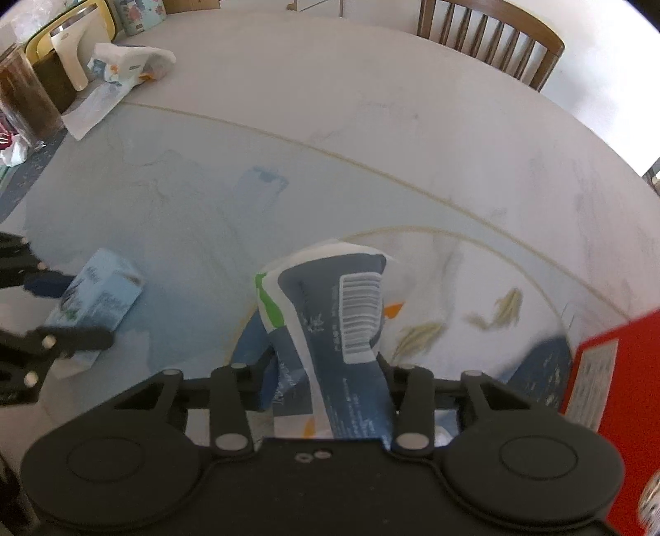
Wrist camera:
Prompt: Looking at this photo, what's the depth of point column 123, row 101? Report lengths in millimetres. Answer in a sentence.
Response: The distance between the lens and point column 123, row 101 is 274 mm.

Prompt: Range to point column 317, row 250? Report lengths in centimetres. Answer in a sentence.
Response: The camera is separated from point column 317, row 250 by 11.0 cm.

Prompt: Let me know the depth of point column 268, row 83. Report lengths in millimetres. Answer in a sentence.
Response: The z-distance from the camera to point column 268, row 83 is 268 mm.

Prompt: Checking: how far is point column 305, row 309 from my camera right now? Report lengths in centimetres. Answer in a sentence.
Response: From the lens, point column 305, row 309 is about 10.3 cm away.

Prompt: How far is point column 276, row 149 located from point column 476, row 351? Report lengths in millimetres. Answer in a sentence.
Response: The segment joining point column 276, row 149 and point column 476, row 351 has a length of 208 mm.

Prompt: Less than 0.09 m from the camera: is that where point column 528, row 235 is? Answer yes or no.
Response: no

